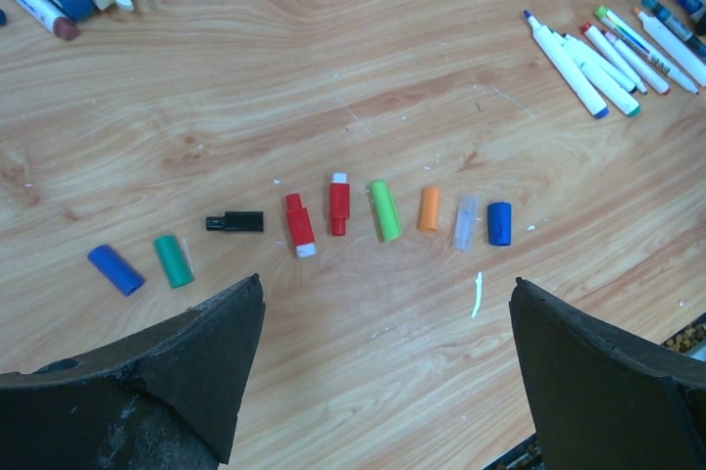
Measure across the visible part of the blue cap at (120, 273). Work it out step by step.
Real size ≈ 3.2 cm
Edge pixels: (95, 248), (136, 289)
Size in pixels = √((136 - 95)² + (289 - 248)²) = 58 px
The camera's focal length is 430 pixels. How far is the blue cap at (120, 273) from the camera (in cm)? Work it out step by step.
Distance = focal length · real size / size in pixels = 430 · 3.2 / 58 = 23.7 cm
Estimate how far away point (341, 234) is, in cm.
27.9
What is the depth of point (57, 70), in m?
0.246
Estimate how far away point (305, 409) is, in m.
0.262
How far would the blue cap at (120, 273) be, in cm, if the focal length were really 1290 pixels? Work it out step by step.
Distance = focal length · real size / size in pixels = 1290 · 3.2 / 58 = 71.2 cm
